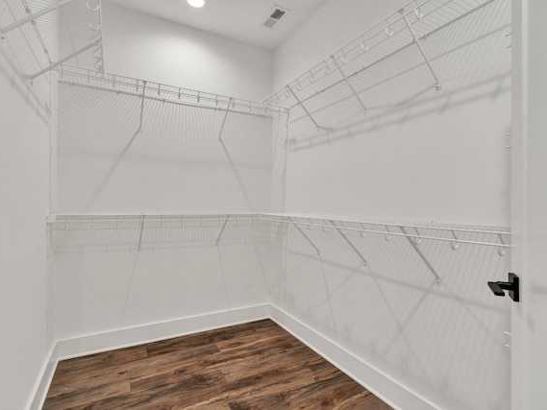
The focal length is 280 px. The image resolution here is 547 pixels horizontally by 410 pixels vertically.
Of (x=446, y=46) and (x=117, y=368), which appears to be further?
(x=117, y=368)

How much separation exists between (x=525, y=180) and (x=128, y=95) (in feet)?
8.10

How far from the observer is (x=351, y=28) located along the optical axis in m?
1.96

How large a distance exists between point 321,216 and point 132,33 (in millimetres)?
2097

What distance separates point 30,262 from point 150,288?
3.46 ft

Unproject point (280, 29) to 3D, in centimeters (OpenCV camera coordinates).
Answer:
(6, -158, 251)

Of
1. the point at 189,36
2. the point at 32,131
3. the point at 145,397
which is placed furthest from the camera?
the point at 189,36

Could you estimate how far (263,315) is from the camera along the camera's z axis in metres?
2.81

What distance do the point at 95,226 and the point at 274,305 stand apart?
1.75 m

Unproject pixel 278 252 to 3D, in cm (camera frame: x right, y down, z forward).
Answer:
(4, 47, 277)

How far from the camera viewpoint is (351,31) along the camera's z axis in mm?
1961

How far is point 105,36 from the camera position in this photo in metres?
2.11

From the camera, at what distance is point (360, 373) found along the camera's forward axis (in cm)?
182

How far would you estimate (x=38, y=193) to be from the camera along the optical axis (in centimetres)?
152

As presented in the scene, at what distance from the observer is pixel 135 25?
222cm

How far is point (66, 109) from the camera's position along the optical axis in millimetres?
2003

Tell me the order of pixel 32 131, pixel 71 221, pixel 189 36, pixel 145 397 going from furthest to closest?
pixel 189 36, pixel 71 221, pixel 145 397, pixel 32 131

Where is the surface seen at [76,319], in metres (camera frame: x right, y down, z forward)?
(-1.47, 0.85, 2.03)

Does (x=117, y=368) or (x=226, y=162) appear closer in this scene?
(x=117, y=368)

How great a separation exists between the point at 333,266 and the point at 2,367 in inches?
72.2

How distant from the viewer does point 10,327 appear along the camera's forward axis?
1.08 meters

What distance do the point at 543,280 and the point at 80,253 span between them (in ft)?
8.16

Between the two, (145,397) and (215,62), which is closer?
(145,397)
